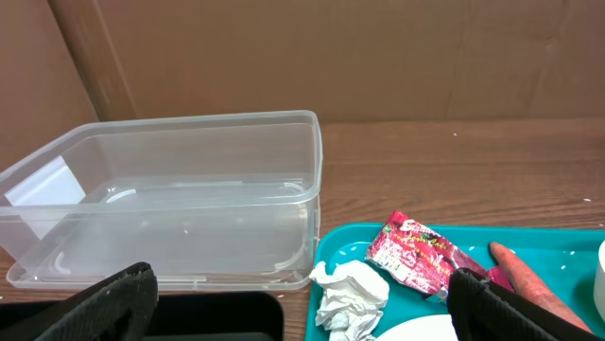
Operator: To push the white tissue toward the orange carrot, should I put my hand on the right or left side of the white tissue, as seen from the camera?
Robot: Left
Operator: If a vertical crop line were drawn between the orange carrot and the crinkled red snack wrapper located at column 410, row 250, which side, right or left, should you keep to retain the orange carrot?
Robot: Right
